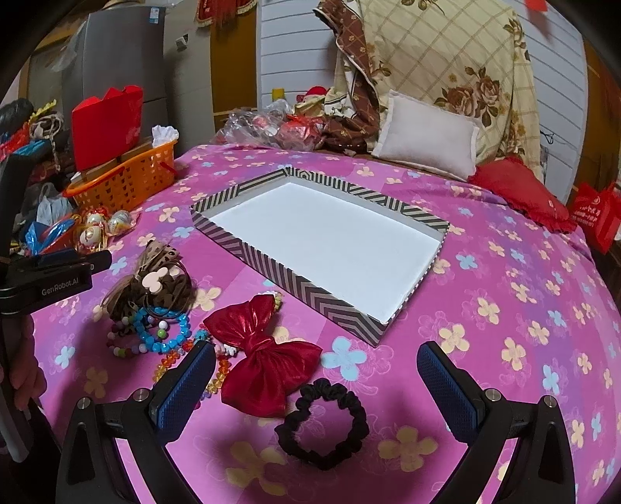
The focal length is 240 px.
**Along the viewing direction, how far away is the leopard-print bow clip near (154, 257)?**
24.8 centimetres

**In the actual world, the black scrunchie near (361, 415) is how far from the red bow near (264, 349)?**
8.9 centimetres

**What's the depth of the black scrunchie near (361, 415) in this frame?**
15.0 centimetres

**please estimate depth for the red bow near (264, 349)**
17.8 centimetres

**Which is nearer in depth, the striped tray near (338, 306) or the spot at pixel (215, 423)?**
the spot at pixel (215, 423)

**What's the depth to the spot at pixel (307, 161)?**
61.9 centimetres

**Looking at this photo, what's the depth of the spot at pixel (460, 176)?**
69.6 centimetres

**In this picture, how far from the camera is the spot at pixel (136, 384)?**
16.0 centimetres

